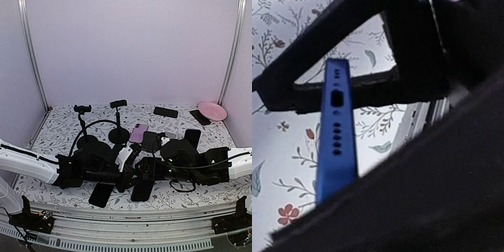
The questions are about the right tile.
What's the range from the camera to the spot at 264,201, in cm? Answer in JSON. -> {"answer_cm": 23.1}
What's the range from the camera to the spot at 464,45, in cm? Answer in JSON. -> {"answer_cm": 10.7}
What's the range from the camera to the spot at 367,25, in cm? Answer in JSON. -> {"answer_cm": 40.5}
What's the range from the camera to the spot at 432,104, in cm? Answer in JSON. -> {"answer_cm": 38.8}
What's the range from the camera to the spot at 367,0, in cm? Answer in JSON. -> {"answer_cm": 10.9}
